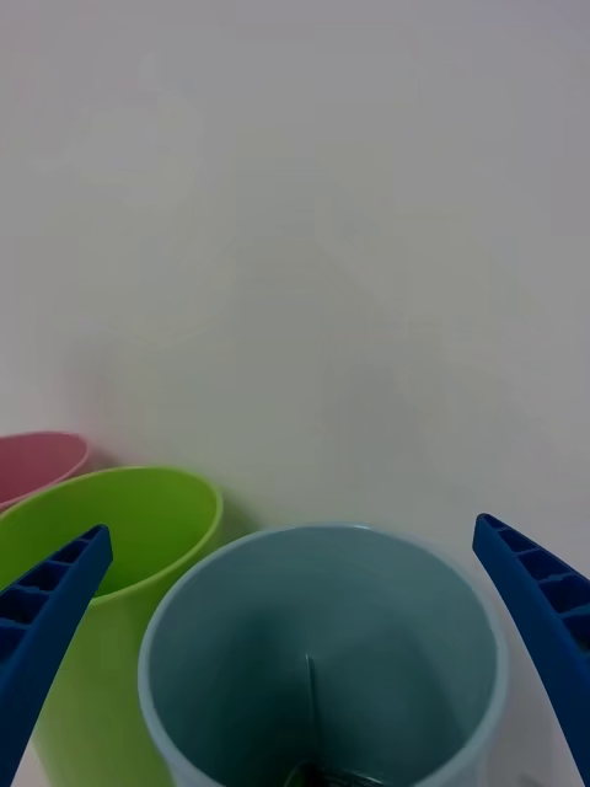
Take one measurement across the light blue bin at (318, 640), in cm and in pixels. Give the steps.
Physical size ≈ 16.0 cm
Edge pixels: (140, 656), (505, 656)
Apparent size = 505 − 140 = 365 px
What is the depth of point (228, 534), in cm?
40.6
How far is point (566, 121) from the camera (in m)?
0.20
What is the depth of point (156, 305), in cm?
36.8
